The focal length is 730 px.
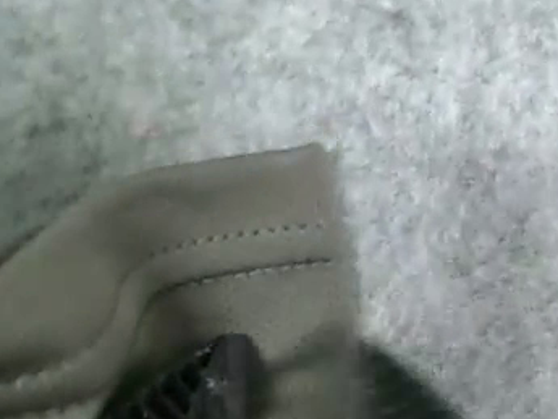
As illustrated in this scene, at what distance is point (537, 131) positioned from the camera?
0.438 feet

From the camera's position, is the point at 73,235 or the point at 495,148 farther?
the point at 495,148

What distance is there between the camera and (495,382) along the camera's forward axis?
0.438 feet

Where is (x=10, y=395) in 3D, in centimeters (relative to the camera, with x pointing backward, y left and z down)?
(-10.8, 4.0, 2.8)

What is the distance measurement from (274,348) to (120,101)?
1.88 inches

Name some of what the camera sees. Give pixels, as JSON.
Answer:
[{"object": "shirt", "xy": [159, 259]}]

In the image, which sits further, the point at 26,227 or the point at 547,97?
the point at 547,97

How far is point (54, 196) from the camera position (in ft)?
0.372

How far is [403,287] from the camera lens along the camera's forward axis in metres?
0.128

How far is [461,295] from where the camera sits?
131 mm

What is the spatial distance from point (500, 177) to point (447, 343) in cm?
3.2

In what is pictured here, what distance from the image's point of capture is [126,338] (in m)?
0.115

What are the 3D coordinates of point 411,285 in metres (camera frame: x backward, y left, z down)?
(-0.129, -0.024, 0.014)

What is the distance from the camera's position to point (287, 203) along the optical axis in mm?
120

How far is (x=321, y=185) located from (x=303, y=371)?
0.104 ft

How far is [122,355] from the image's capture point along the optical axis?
0.377 ft

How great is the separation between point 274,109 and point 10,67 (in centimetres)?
4.1
